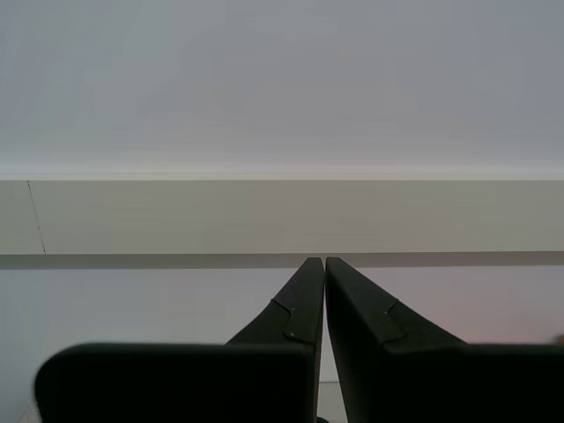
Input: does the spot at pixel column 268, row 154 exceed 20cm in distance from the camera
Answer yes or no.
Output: yes
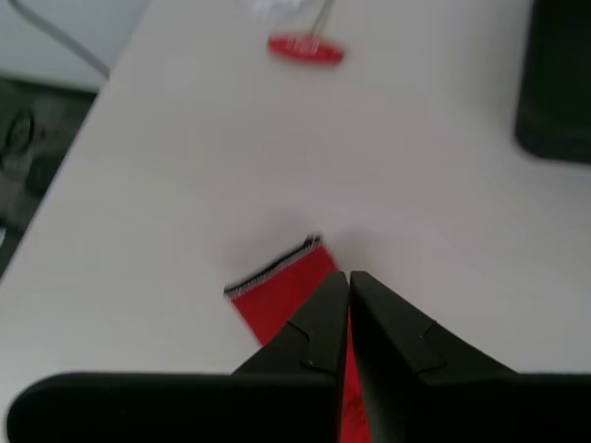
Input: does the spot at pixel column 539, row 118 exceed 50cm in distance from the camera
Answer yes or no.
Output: no
